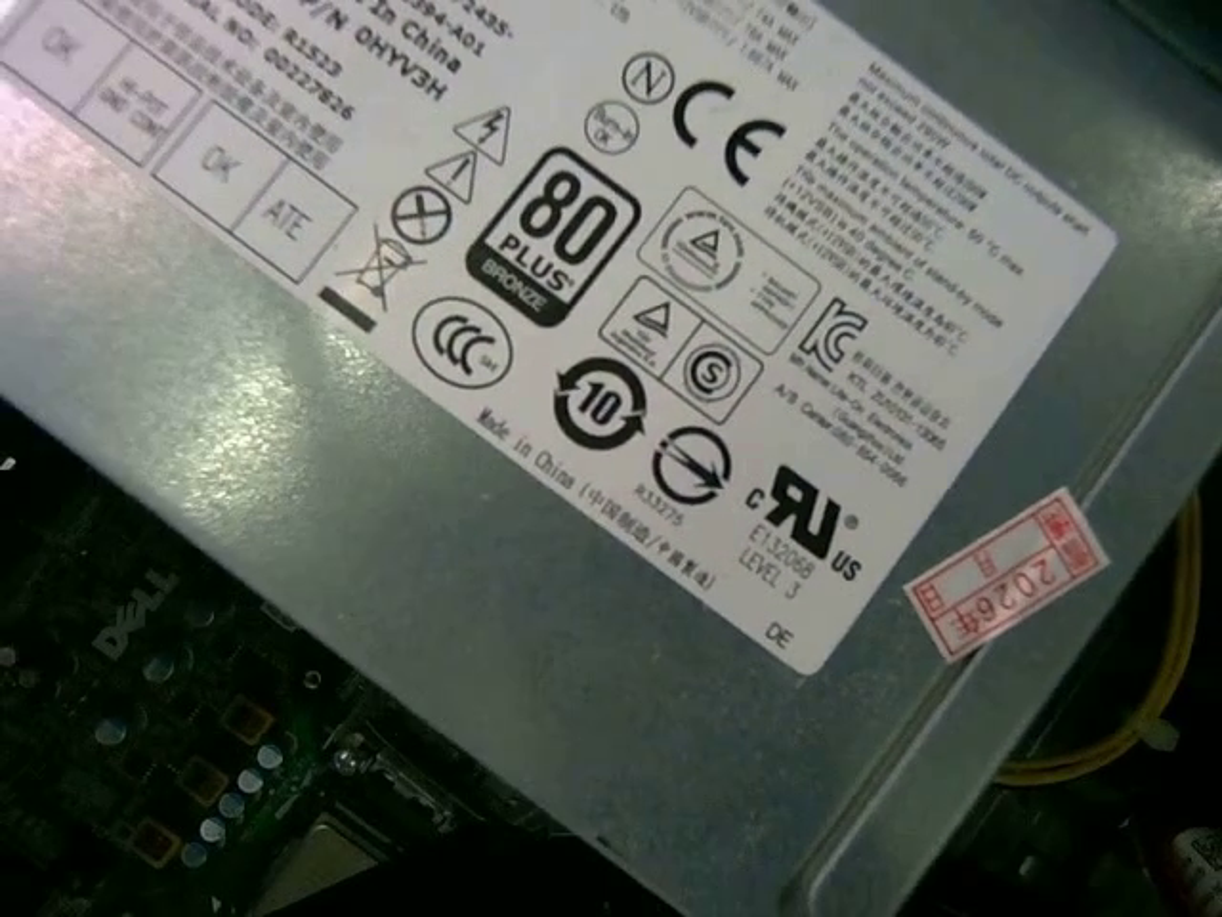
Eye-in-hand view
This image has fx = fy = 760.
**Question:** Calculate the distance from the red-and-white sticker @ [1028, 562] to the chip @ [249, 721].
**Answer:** 7.4in

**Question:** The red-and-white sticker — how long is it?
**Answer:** 0.6in

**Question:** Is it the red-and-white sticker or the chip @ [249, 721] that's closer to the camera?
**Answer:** the red-and-white sticker

